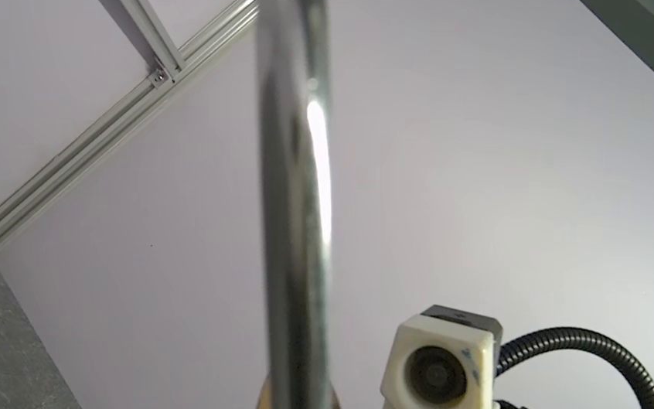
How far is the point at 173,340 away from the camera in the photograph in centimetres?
73.5

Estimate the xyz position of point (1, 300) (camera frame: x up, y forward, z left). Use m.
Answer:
(-0.123, 0.675, 0.445)

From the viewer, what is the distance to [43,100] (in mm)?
718

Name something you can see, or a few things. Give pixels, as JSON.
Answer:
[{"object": "long silver shackle", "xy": [294, 199]}]

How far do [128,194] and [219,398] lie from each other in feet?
1.078

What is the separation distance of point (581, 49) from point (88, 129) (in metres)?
0.764

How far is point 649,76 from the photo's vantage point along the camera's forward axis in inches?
32.14

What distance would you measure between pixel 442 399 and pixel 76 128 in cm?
77.0

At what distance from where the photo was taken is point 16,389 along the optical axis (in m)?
0.563

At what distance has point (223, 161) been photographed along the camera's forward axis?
2.664ft

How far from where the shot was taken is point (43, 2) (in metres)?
0.629

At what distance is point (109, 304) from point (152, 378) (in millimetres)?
126

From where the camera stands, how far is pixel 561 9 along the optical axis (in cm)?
85.4

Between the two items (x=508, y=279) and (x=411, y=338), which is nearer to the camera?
(x=411, y=338)

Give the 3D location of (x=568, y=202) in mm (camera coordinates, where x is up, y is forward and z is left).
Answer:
(-2, 769, -339)

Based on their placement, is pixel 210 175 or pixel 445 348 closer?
pixel 445 348

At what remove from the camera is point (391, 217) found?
77.9 cm
